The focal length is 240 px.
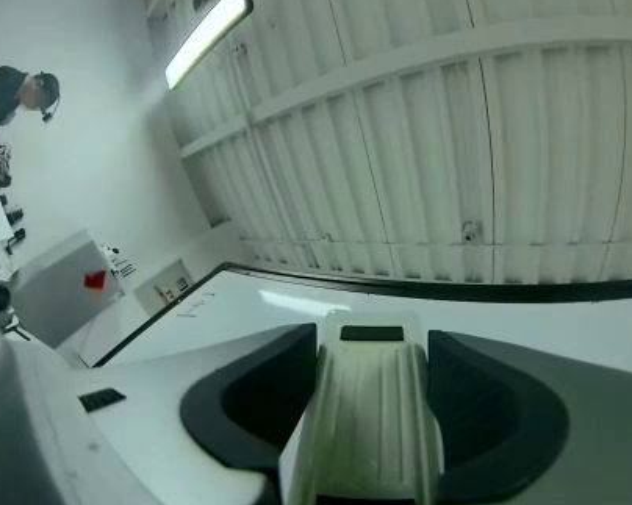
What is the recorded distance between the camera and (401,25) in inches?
31.86

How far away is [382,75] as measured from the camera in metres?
0.964

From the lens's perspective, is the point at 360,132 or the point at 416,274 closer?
the point at 360,132

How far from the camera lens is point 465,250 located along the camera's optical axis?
128.5cm

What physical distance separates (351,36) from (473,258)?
1.535 metres

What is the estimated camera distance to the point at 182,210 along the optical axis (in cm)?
264.5

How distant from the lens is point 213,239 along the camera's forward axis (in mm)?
2768

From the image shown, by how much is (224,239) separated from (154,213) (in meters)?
0.828

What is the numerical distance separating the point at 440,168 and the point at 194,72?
2409 mm

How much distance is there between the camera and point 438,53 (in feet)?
2.405

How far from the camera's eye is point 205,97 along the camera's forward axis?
1.956 meters

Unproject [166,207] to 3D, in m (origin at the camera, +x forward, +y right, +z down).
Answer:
(2.507, -1.667, -0.445)

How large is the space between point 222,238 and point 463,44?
2.863 meters

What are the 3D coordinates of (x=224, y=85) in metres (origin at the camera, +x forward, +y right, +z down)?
(1.736, -0.854, -1.371)

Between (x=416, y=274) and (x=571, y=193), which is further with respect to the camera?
(x=416, y=274)

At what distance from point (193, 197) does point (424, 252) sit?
8.526 ft

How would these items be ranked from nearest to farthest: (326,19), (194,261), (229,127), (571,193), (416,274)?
(571,193), (326,19), (416,274), (229,127), (194,261)

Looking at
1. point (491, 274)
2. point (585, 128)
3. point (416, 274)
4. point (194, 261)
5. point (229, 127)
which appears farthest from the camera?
point (194, 261)

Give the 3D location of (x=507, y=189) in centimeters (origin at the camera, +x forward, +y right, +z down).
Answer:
(94.3, 98.6, -30.5)

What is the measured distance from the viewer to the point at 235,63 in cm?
154.8

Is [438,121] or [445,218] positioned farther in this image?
[445,218]

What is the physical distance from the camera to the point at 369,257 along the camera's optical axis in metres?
1.780

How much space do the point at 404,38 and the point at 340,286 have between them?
1305mm
